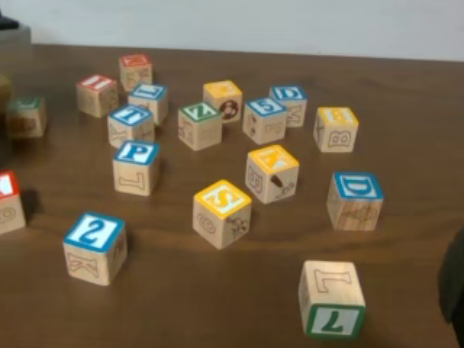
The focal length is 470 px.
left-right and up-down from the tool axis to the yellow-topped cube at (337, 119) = 4.6 in right; 3.7 in down
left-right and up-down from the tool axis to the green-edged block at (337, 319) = 2.9 in right; 5.2 in down
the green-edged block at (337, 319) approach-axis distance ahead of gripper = 4.6 in
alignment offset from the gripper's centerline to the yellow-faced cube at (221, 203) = 0.5 in right; 4.2 in down
